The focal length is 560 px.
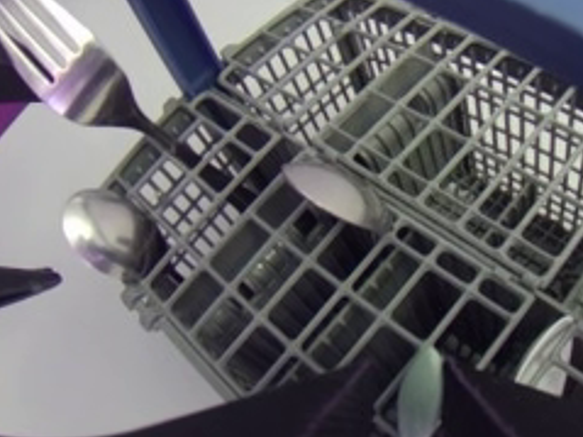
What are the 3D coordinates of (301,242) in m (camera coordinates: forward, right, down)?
(0.167, 0.003, 0.007)

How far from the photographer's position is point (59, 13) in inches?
6.15

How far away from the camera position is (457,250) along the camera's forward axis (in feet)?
0.462

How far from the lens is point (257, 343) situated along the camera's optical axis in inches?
6.14

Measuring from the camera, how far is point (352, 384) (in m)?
0.087

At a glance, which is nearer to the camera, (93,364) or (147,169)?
(147,169)

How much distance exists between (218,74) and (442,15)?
15.4cm

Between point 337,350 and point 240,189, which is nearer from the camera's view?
point 337,350

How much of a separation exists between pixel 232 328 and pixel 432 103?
3.95 inches

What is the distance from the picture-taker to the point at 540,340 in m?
0.115

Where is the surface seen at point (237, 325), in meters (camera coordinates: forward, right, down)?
(0.164, -0.017, 0.032)

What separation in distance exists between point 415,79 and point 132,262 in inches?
4.52

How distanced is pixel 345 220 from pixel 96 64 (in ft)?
0.298

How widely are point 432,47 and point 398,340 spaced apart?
0.110 metres

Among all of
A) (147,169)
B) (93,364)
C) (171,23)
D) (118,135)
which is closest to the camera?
(171,23)

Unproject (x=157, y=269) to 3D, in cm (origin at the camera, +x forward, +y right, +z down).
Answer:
(17.7, -4.4, 1.6)

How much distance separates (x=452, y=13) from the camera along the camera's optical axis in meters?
0.062

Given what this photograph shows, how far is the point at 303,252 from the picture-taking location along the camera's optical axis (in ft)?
0.532

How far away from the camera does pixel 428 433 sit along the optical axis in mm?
115

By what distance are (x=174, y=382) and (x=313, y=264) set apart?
0.175 meters

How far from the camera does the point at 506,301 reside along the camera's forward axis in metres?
0.133

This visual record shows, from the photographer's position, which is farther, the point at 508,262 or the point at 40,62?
the point at 40,62

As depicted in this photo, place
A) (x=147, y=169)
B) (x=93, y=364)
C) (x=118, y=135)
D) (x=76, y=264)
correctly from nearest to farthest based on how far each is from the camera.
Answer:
1. (x=147, y=169)
2. (x=93, y=364)
3. (x=76, y=264)
4. (x=118, y=135)
